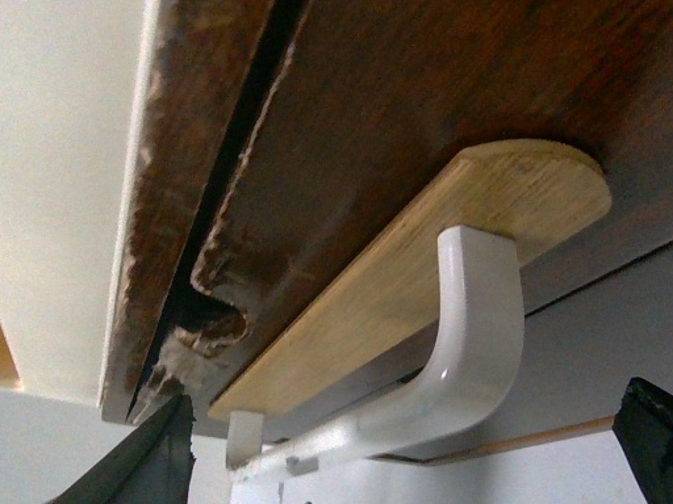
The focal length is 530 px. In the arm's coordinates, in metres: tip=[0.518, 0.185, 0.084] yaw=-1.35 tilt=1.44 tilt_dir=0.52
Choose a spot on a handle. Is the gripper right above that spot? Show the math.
Handle: at (480, 340)
Spot straight below the gripper: (382, 397)
Error right in the picture ~ 0.027 m
Error up in the picture ~ -0.003 m
Picture right, in the arm's axes = (cos(yaw), sin(yaw)) = (cos(-1.35), sin(-1.35)) = (0.219, -0.976)
Picture up, in the arm's axes = (-sin(yaw), cos(yaw)) = (0.976, 0.219)
Move = error right * picture right + error up * picture up = 0.027 * (0.219, -0.976) + (-0.003) * (0.976, 0.219) = (0.003, -0.027) m
New position = tip + move = (0.518, 0.185) + (0.003, -0.027) = (0.521, 0.158) m
Distance to move = sqrt(0.003**2 + (-0.027)**2) = 0.027 m
Lined up (within 0.02 m)? 0.027 >= 0.02, so no
